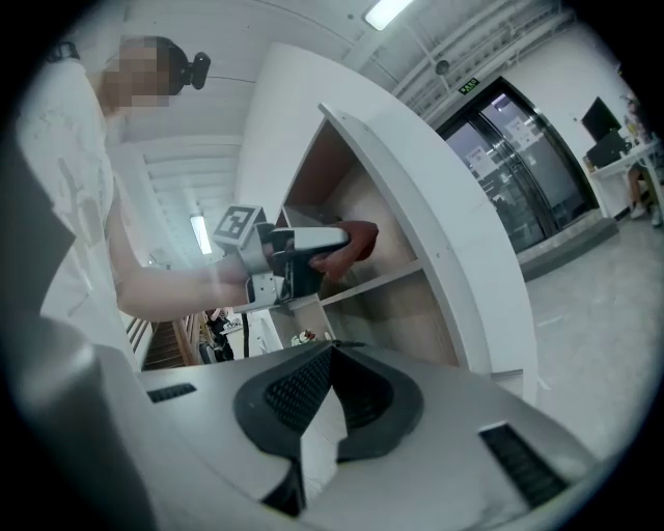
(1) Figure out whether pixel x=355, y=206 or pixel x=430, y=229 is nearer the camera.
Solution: pixel x=430, y=229
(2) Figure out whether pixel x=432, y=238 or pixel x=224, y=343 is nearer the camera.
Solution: pixel x=432, y=238
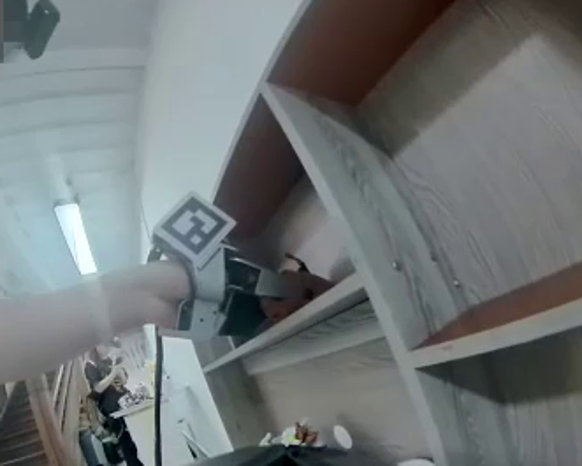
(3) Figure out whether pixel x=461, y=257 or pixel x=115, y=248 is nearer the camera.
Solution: pixel x=461, y=257
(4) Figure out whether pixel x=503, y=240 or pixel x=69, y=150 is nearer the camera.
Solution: pixel x=503, y=240
